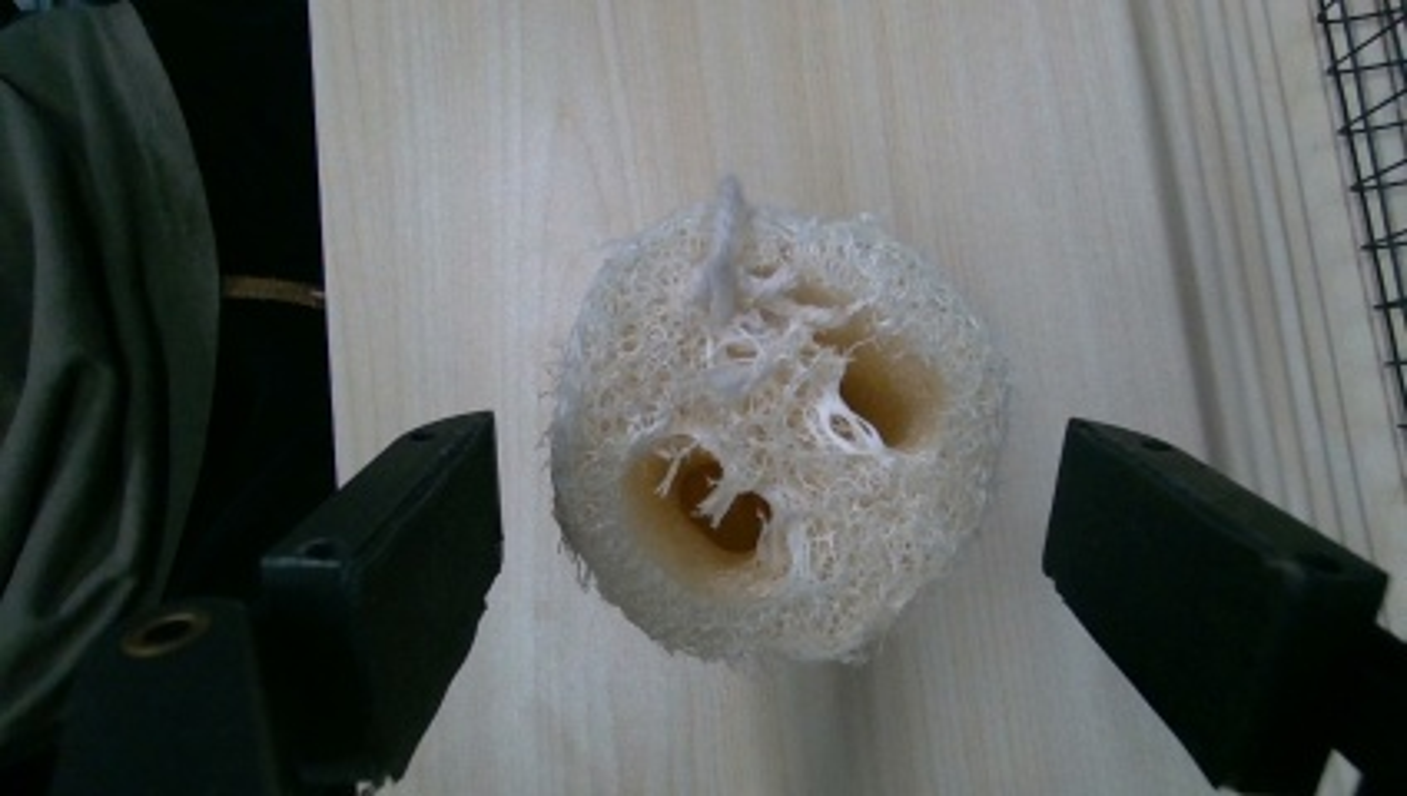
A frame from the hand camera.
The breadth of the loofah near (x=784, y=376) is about 2.3 in.
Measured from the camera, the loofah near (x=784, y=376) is 3.7 in away.
